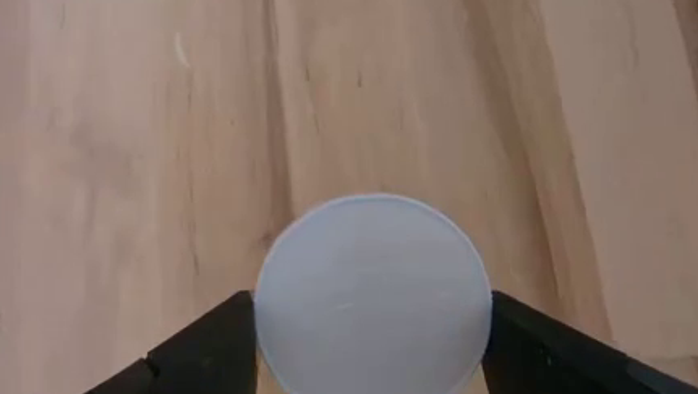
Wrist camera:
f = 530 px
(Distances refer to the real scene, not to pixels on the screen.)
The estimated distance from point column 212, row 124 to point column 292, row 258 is 9.7cm.
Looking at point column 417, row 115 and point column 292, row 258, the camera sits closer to point column 292, row 258.
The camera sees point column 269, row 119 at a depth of 18.2cm.
